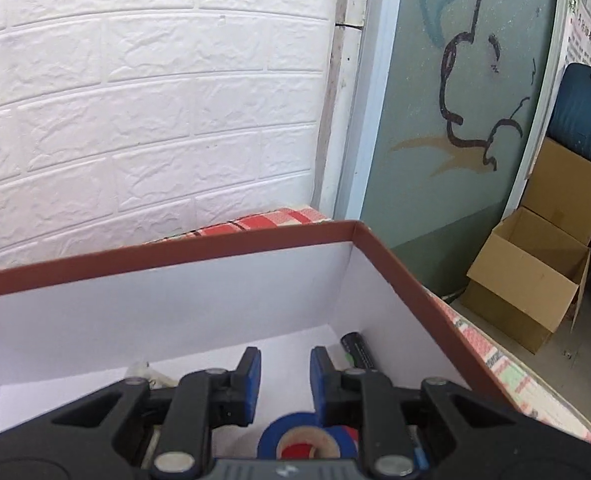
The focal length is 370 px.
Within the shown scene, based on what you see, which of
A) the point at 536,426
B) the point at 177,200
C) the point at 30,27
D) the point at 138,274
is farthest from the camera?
the point at 177,200

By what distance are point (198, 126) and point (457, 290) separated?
107.0 centimetres

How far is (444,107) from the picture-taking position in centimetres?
66.0

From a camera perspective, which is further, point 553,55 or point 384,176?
point 553,55

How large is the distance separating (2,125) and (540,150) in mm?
1402

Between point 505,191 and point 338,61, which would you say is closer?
point 338,61

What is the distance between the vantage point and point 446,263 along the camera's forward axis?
1.04 metres

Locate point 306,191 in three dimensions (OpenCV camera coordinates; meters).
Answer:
(0.017, -0.075, 0.568)

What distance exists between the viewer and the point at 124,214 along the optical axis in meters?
0.40

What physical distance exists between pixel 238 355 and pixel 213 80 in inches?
11.69

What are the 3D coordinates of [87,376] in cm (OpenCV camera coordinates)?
(-15.3, 9.8, 22.9)

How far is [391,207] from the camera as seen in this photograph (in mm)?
706

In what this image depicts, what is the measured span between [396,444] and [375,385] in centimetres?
3.0

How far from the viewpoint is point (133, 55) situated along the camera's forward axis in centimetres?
31.7

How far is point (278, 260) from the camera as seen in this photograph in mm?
243

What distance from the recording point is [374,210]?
674mm

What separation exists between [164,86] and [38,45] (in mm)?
146

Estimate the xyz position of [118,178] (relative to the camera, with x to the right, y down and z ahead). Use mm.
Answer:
(-192, -70, 372)

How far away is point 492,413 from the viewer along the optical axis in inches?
2.85

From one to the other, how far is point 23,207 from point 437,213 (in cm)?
82.2

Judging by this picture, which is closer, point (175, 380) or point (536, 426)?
point (536, 426)

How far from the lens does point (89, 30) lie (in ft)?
0.90

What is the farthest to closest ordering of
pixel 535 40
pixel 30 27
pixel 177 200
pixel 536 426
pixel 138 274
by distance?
1. pixel 535 40
2. pixel 177 200
3. pixel 30 27
4. pixel 138 274
5. pixel 536 426
